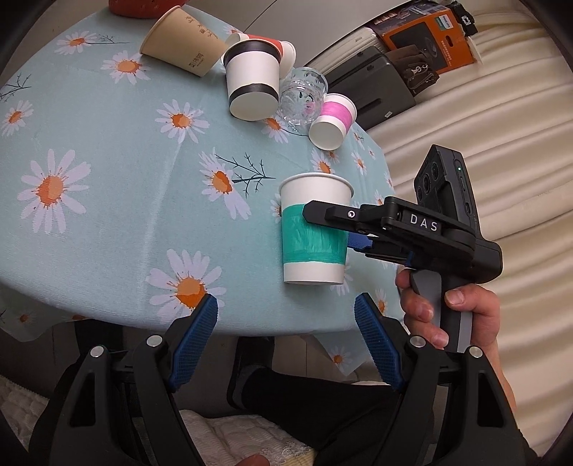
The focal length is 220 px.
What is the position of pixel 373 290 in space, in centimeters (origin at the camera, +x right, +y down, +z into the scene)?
(13.7, 8.1, 33.0)

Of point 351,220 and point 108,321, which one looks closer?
point 108,321

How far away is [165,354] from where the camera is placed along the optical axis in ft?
0.225

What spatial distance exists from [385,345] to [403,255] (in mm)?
167

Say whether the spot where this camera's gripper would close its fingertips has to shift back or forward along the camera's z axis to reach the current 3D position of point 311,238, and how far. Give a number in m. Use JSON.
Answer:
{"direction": "forward", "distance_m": 0.047}

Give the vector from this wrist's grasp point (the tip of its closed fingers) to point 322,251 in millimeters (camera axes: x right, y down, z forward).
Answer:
(28, -26, 46)

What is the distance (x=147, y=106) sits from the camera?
146 millimetres

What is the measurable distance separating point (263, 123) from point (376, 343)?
0.875 ft

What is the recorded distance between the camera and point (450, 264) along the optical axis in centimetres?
13.3

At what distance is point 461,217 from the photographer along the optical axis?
13.4 centimetres

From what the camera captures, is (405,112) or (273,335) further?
(405,112)

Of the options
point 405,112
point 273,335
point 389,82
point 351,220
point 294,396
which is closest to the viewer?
point 351,220

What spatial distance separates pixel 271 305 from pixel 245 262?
45 millimetres

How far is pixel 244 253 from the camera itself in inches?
7.33

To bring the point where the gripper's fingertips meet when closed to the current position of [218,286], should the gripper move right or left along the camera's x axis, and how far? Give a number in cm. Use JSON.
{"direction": "left", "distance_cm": 5.2}

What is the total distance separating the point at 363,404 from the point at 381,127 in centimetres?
135.5

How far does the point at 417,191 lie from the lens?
217 mm

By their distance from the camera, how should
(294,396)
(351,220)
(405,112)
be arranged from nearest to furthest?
(351,220), (294,396), (405,112)

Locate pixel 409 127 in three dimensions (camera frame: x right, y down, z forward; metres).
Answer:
(0.698, -0.647, 1.009)

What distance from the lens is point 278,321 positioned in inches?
7.48

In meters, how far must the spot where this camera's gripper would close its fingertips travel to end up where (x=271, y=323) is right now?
0.067

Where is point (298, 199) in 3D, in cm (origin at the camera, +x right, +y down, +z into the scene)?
(0.9, -3.5, 18.7)

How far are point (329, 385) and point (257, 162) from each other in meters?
0.396

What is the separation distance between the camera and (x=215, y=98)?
20.6cm

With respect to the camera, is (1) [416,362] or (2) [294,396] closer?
(1) [416,362]

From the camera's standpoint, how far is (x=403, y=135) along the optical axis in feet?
3.420

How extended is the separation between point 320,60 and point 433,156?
1.513 m
